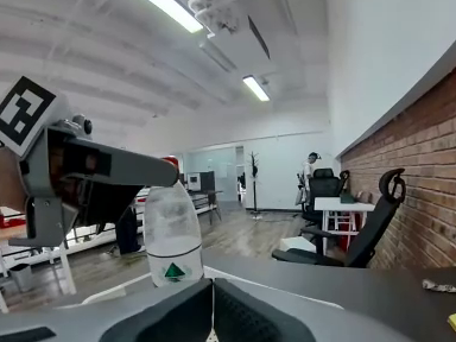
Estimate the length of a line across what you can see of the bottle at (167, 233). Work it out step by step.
Real size ≈ 6.2 cm
Opposite edges: (143, 235), (199, 232)
Apparent size = √((199 − 143)² + (235 − 232)²) = 56 px
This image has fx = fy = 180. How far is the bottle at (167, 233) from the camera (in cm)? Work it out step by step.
Depth = focal length × real size / apparent size = 180 × 6.2 / 56 = 19.9 cm
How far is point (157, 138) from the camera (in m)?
6.306
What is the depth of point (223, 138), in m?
5.428
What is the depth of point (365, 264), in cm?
76.2
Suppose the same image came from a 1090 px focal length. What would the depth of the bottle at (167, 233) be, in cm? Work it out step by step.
Depth = focal length × real size / apparent size = 1090 × 6.2 / 56 = 120.7 cm
